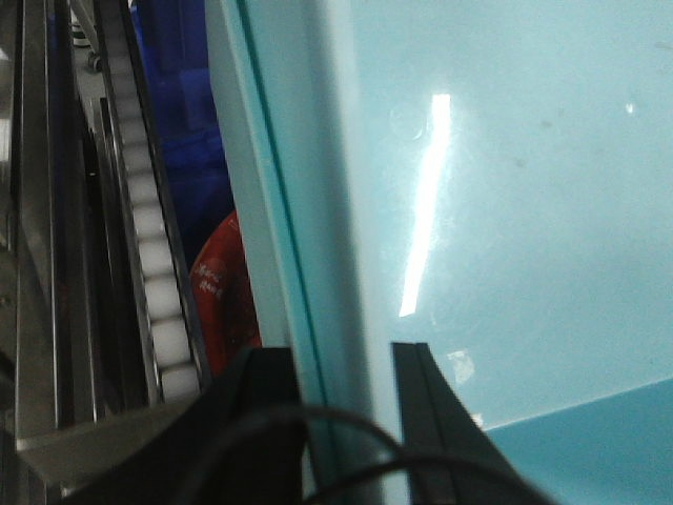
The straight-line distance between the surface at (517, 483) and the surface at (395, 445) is 2 centimetres.
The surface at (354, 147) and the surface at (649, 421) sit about 21 centimetres from each other.
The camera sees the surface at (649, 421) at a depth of 21 centimetres.
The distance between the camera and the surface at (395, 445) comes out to 8 centimetres.
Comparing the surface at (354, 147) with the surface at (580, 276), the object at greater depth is the surface at (580, 276).
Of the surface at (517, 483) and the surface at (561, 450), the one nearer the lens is the surface at (517, 483).
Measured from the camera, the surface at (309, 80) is 8 centimetres away.
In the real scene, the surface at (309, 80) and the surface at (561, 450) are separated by 19 centimetres, point to point.
